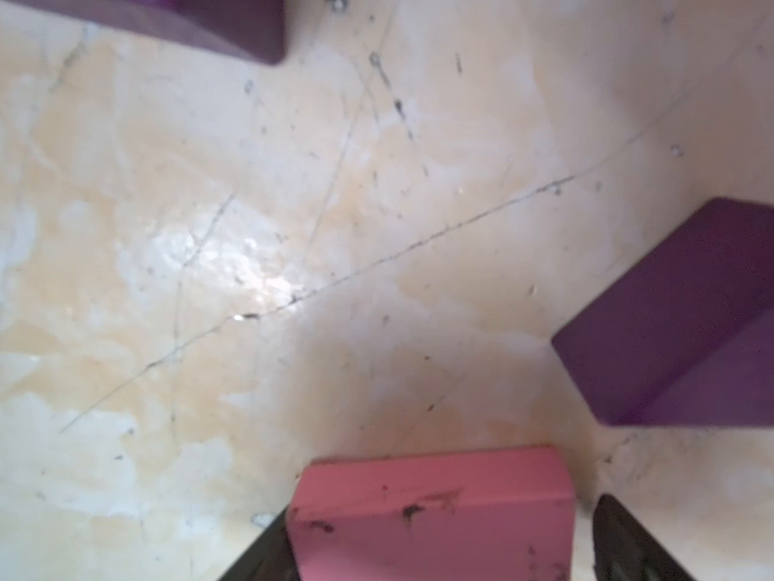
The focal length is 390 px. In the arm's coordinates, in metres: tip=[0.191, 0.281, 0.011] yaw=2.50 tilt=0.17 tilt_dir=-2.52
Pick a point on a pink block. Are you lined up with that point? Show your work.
Pink block: at (430, 528)
Spot straight below the gripper: (442, 532)
Offset right in the image ~ -0.003 m
Offset up in the image ~ 0.015 m
Image right, in the arm's axes = (cos(yaw), sin(yaw)) = (cos(2.50), sin(2.50)) = (-0.801, 0.598)
Image up, in the arm's axes = (-sin(yaw), cos(yaw)) = (-0.598, -0.801)
Move = offset right * image right + offset up * image up = -0.003 * (-0.801, 0.598) + 0.015 * (-0.598, -0.801) = (-0.007, -0.014) m
New position = tip + move = (0.191, 0.281) + (-0.007, -0.014) = (0.184, 0.267) m
Length of the move = sqrt((-0.007)**2 + (-0.014)**2) = 0.016 m
Lined up (within 0.02 m)? 0.016 < 0.02, so yes
